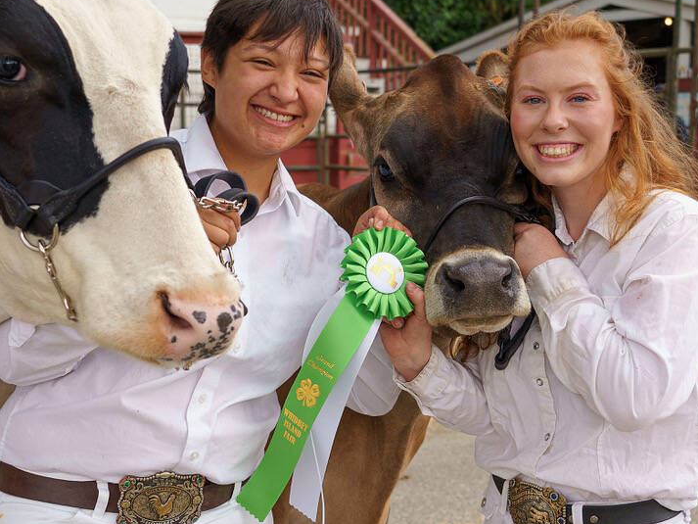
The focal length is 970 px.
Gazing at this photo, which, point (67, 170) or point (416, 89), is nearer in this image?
point (67, 170)

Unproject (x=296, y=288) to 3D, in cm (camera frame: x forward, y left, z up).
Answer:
(205, 11, -6)

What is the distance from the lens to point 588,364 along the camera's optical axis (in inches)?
70.6

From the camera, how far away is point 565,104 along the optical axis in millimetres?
2007

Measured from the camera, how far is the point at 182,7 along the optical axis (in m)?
13.6

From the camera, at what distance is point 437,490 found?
4.80m

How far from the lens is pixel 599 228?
203cm

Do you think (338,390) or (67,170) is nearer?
(67,170)

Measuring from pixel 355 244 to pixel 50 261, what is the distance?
66cm

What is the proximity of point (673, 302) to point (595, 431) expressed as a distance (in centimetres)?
31

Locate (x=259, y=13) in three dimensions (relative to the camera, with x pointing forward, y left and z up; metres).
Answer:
(2.11, 0.19, 0.54)

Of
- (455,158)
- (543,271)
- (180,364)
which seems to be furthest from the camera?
(455,158)

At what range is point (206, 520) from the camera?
71.9 inches

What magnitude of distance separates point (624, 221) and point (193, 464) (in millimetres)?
968

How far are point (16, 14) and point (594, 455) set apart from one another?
1346mm

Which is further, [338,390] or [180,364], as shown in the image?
[338,390]

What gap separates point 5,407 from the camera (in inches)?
73.5

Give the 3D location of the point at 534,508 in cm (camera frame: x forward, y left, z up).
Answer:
(200, -38, -51)

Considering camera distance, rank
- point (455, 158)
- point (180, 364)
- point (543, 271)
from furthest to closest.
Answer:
point (455, 158)
point (543, 271)
point (180, 364)

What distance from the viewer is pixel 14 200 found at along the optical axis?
160 cm

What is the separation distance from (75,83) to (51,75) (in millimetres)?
49

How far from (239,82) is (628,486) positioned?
1.16 metres

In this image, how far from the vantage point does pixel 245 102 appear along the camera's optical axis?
212cm
